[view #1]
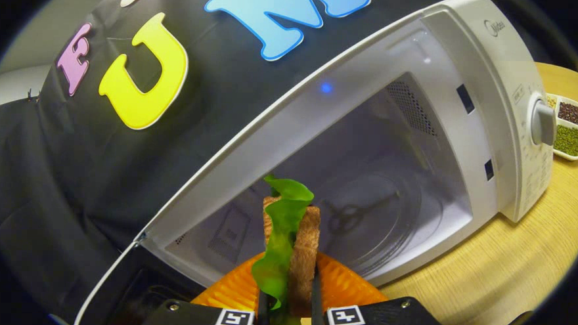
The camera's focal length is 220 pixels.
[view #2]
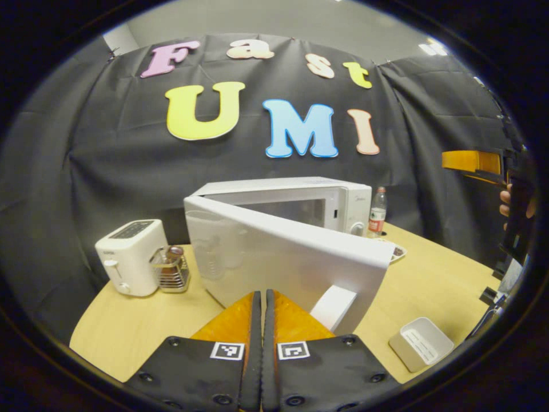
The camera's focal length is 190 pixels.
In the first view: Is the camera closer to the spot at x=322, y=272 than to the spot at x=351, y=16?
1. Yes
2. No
1
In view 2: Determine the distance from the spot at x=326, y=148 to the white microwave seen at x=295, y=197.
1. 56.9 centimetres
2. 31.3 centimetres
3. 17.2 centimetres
1
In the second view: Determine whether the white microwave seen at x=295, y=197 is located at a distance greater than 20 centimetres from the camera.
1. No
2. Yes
2
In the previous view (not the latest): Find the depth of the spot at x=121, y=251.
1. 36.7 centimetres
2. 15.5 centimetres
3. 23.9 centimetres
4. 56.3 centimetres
4
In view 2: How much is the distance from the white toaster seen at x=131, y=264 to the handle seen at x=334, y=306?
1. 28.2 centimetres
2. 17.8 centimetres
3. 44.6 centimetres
3
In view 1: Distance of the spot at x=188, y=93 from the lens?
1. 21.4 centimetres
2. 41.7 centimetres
2
